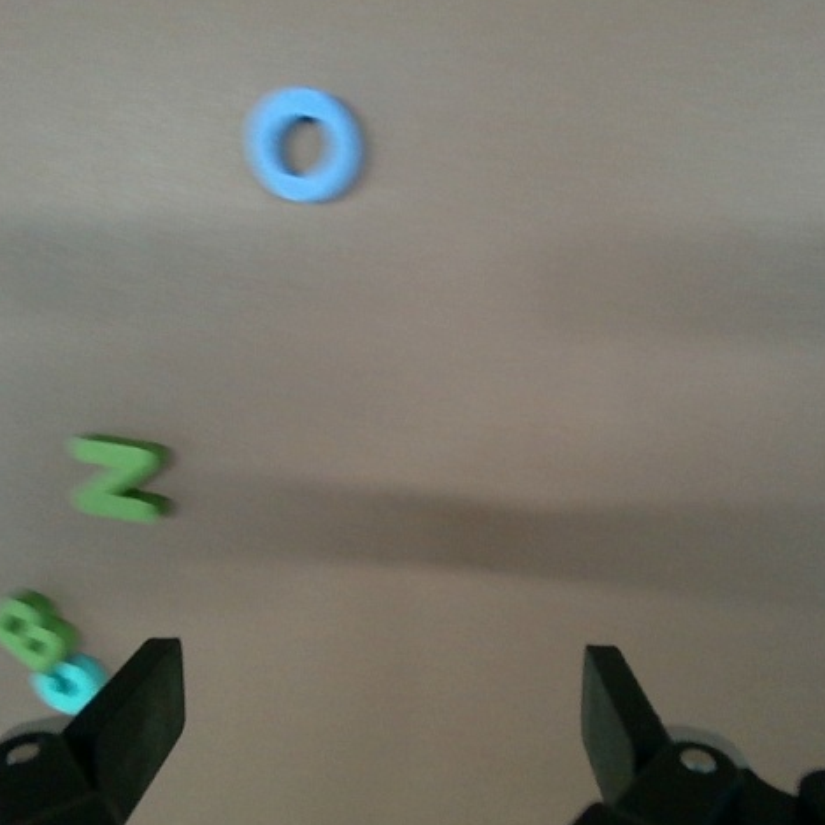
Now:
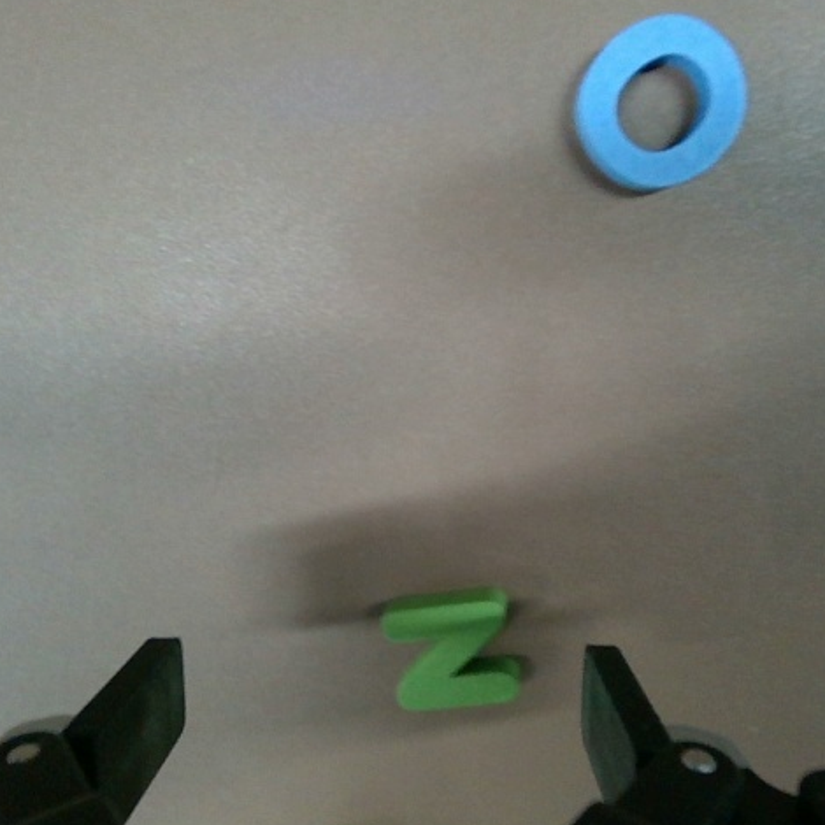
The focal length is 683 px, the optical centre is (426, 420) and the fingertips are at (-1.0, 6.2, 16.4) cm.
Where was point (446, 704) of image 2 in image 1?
[105, 514]
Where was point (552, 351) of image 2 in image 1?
[217, 289]
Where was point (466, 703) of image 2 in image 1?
[118, 516]
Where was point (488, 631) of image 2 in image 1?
[146, 472]
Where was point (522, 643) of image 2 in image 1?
[169, 487]
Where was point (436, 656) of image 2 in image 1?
[104, 478]
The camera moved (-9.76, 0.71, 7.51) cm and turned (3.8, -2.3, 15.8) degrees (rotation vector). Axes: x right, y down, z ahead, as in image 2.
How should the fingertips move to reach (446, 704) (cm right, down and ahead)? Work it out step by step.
In image 1: (105, 514)
Lens distortion: small
With the camera's turn undone = (105, 514) rotated by (-3.8, 2.3, -15.8) degrees = (176, 639)
Shift in x = 176 - 446 = -270 px
Pixels from centre = 176 - 426 = -250 px
Depth = (focal length * move right - pixels from centre * move ahead) / shift = (683 * (-9.76) - (-250) * 7.51) / (-270) = (-6666.08 - (-1877.5)) / (-270) = -4788.58 / (-270) = 17.7 cm
Right of the camera = (x - centre x) * depth / focal length = (446 - 426) * 17.7 / 683 = 0.5 cm
Down from the camera = (y - centre y) * depth / focal length = (704 - 420) * 17.7 / 683 = 7.4 cm
From the fingertips = (right, down, depth) - fingertips = (0.5, 7.4, 17.7) - (-1.0, 6.2, 16.4) = (1.5, 1.2, 1.3) cm
Between the fingers? maybe
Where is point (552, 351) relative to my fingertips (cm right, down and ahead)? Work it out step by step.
In image 1: (217, 289)
Lens distortion: small
With the camera's turn undone = (217, 289) rotated by (-3.8, 2.3, -15.8) degrees = (227, 393)
Shift in x = 227 - 552 = -325 px
Pixels from centre = 227 - 426 = -199 px
Depth = (focal length * move right - pixels from centre * move ahead) / shift = (683 * (-9.76) - (-199) * 7.51) / (-325) = (-6666.08 - (-1494.49)) / (-325) = -5171.59 / (-325) = 15.9 cm
Right of the camera = (x - centre x) * depth / focal length = (552 - 426) * 15.9 / 683 = 2.9 cm
Down from the camera = (y - centre y) * depth / focal length = (351 - 420) * 15.9 / 683 = -1.6 cm
From the fingertips = (right, down, depth) - fingertips = (2.9, -1.6, 15.9) - (-1.0, 6.2, 16.4) = (3.9, -7.8, -0.5) cm
Between the fingers? no
